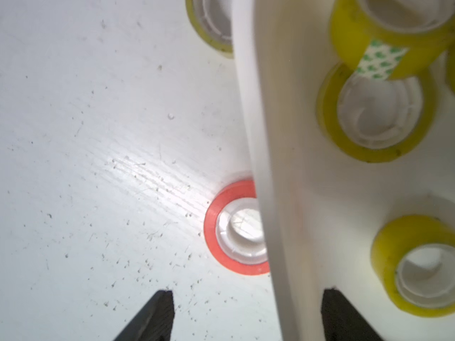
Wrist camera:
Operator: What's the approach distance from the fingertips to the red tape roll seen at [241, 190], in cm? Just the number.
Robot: 5.7
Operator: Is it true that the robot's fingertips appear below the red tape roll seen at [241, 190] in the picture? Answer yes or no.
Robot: Yes.
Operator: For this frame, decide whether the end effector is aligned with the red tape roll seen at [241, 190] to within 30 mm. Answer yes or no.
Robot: Yes.
